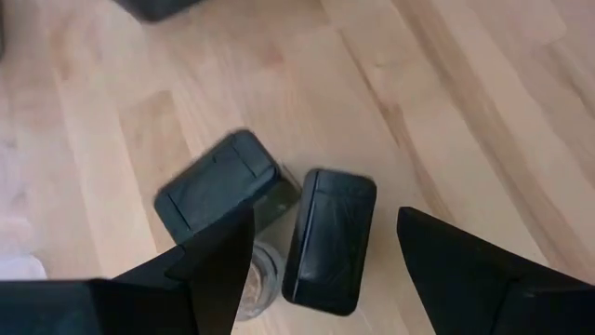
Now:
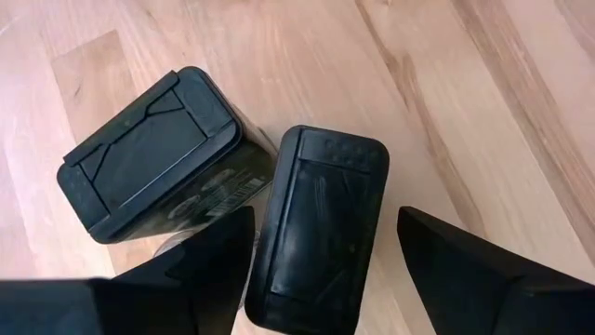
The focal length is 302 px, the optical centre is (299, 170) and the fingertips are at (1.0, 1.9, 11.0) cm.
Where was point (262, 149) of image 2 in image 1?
[289, 183]
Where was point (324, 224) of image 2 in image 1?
[334, 233]
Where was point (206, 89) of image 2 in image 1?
[254, 144]
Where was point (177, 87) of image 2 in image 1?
[234, 144]
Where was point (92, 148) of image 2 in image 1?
[178, 184]
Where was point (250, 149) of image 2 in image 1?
[281, 182]
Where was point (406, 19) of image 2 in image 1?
[395, 77]
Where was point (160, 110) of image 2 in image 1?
[223, 158]
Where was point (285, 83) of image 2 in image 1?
[302, 129]
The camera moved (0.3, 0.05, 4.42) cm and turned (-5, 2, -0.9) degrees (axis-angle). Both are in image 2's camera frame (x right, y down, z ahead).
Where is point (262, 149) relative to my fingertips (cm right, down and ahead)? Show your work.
Match in image 1: (289, 183)
Lens distortion: small
Corrected for the turn = (289, 183) rotated by (5, -2, 0.9) degrees = (278, 156)
Shift in x = 278 - 262 = 16 px
Pixels from centre = 278 - 299 = -21 px
Depth = (focal length × move right - pixels from centre × move ahead) / shift = (302 × 0.3 - (-21) × 4.42) / 16 = (90.6 - (-92.82)) / 16 = 183.42 / 16 = 11.5 cm
Right of the camera = (x - centre x) × depth / focal length = (262 - 299) × 11.5 / 302 = -1.4 cm
Down from the camera = (y - centre y) × depth / focal length = (149 - 170) × 11.5 / 302 = -0.8 cm
From the fingertips = (right, down, depth) - fingertips = (-1.4, -0.8, 11.5) - (1.0, 1.9, 11.0) = (-2.4, -2.7, 0.5) cm
Between the fingers? no
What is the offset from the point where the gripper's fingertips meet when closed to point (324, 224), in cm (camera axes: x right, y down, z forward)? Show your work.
Match in image 1: (334, 233)
Lens distortion: small
Corrected for the turn = (334, 233) rotated by (5, -2, 0.9) degrees = (322, 206)
Shift in y = 206 - 224 = -18 px
Pixels from centre = 206 - 170 = 36 px
Depth = (focal length × move down - pixels from centre × move ahead) / shift = (302 × 0.05 - 36 × 4.42) / (-18) = (15.1 - 159.12) / (-18) = -144.02 / (-18) = 8.0 cm
Right of the camera = (x - centre x) × depth / focal length = (324 - 299) × 8.0 / 302 = 0.7 cm
Down from the camera = (y - centre y) × depth / focal length = (224 - 170) × 8.0 / 302 = 1.4 cm
From the fingertips = (right, down, depth) - fingertips = (0.7, 1.4, 8.0) - (1.0, 1.9, 11.0) = (-0.3, -0.5, -3.0) cm
Between the fingers? maybe
